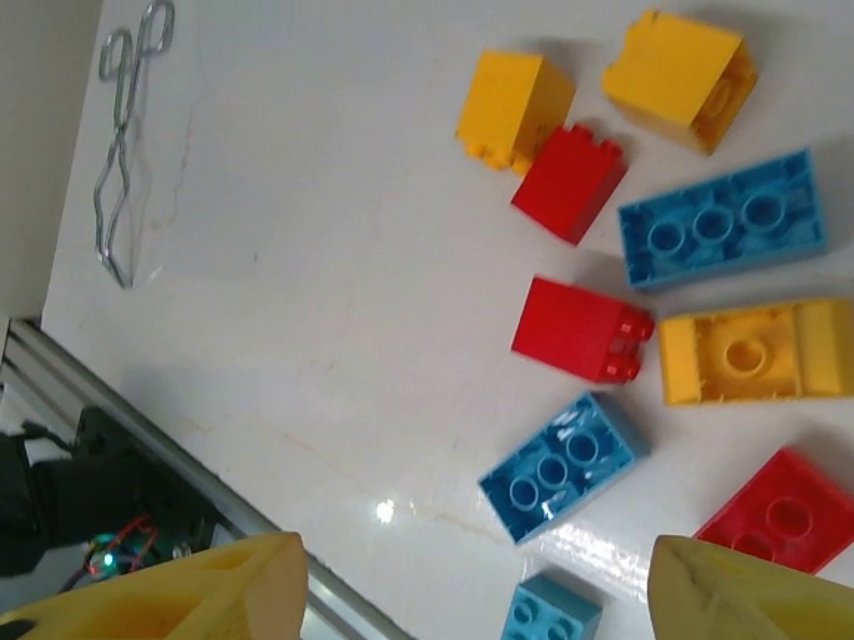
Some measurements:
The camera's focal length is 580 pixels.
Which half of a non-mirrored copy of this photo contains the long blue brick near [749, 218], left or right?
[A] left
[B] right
[B] right
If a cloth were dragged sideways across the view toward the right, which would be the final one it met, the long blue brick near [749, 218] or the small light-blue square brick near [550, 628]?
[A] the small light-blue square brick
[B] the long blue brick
[B] the long blue brick
